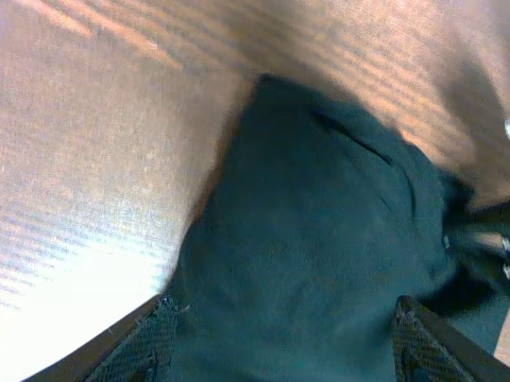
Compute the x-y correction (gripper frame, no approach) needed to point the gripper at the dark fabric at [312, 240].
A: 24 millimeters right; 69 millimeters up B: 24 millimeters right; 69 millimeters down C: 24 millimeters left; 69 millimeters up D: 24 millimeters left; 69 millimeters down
B: 24 millimeters right; 69 millimeters down
